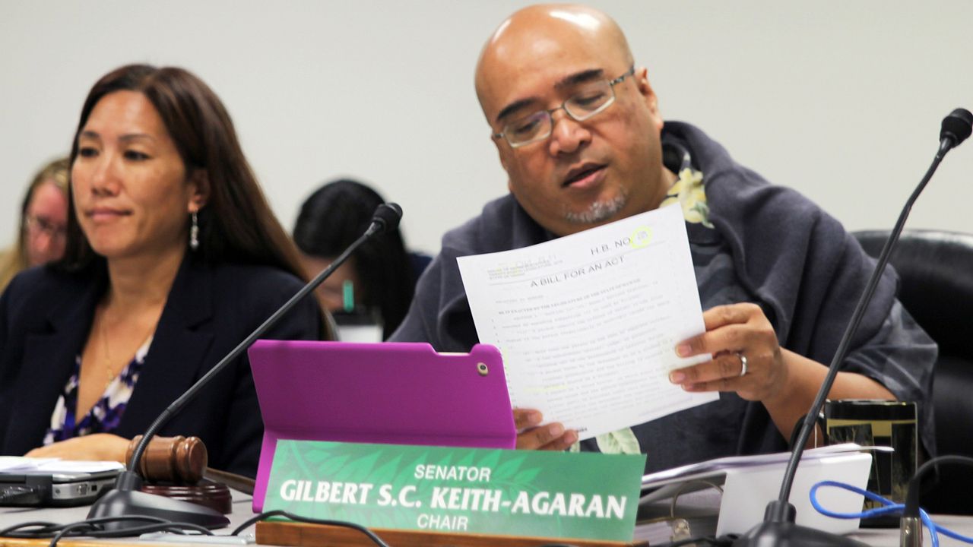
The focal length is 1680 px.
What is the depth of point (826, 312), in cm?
195.7
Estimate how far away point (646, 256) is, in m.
1.409
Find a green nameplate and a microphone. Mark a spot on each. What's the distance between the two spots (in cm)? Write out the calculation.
Green nameplate: at (459, 490), depth ~ 132.2 cm
Microphone: at (187, 510), depth ~ 145.9 cm
Gap in the image plane ~ 24.2 cm
Depth gap = 145.9 - 132.2 = 13.7 cm
Distance = sqrt(gap in the image plane**2 + depth gap**2) = sqrt(24.2**2 + 13.7**2) = 27.8 cm
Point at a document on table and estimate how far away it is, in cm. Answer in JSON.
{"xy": [594, 320], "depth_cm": 142.6}
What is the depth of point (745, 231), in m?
2.032
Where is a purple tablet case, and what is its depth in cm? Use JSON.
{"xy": [378, 396], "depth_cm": 142.2}
